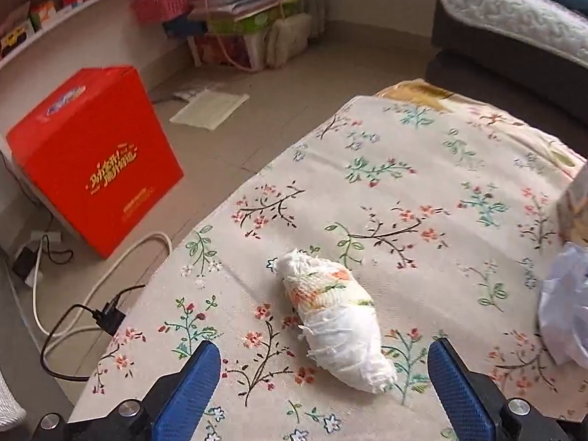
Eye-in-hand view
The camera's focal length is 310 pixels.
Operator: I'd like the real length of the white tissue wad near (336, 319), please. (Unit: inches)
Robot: ~2.9 inches
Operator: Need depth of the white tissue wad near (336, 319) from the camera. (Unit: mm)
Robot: ~143 millimeters
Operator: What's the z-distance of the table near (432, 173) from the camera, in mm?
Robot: ~219 millimeters
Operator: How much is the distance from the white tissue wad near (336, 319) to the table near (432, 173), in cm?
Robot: ~14.3 centimeters
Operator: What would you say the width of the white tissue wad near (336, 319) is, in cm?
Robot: ~3.7 centimeters
